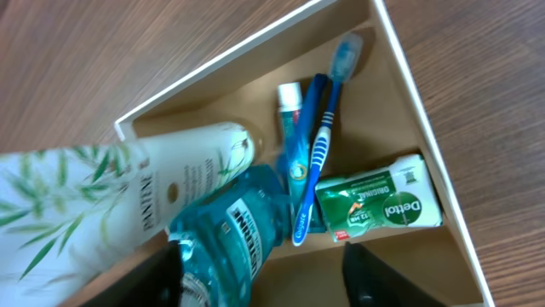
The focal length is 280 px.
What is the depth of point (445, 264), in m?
0.190
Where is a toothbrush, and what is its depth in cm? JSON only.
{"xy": [349, 47], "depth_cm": 22.2}
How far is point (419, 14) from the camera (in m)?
0.202
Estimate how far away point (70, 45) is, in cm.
33.4
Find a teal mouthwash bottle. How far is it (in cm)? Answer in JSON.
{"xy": [227, 231], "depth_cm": 17.6}
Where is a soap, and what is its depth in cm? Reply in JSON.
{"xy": [383, 197], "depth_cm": 21.0}
